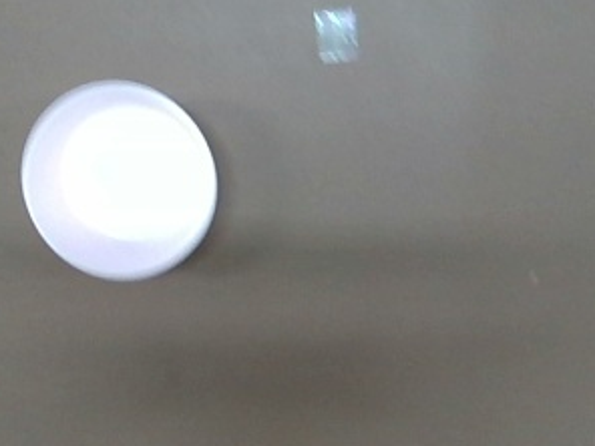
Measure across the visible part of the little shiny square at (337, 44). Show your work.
Actual span ~ 3.5 cm
Edge pixels: (334, 9), (340, 63)
Span in the image = sqrt((340 - 334)**2 + (63 - 9)**2) = 54 px
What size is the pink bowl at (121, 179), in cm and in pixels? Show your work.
Actual span ~ 13.0 cm
Edge pixels: (119, 81), (119, 280)
Span in the image = 280 - 81 = 199 px
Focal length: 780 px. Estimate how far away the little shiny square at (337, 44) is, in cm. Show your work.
Depth = focal length * actual span / span in the image = 780 * 3.5 / 54 = 50.6 cm
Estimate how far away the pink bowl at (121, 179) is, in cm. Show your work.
Depth = focal length * actual span / span in the image = 780 * 13.0 / 199 = 51.0 cm
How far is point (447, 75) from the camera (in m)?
0.50
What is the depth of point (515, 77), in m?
0.50
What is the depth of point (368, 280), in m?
0.53
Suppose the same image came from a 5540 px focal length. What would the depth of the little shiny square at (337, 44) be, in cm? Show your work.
Depth = focal length * actual span / span in the image = 5540 * 3.5 / 54 = 359.1 cm
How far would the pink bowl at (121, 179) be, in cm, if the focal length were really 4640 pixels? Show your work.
Depth = focal length * actual span / span in the image = 4640 * 13.0 / 199 = 303.1 cm
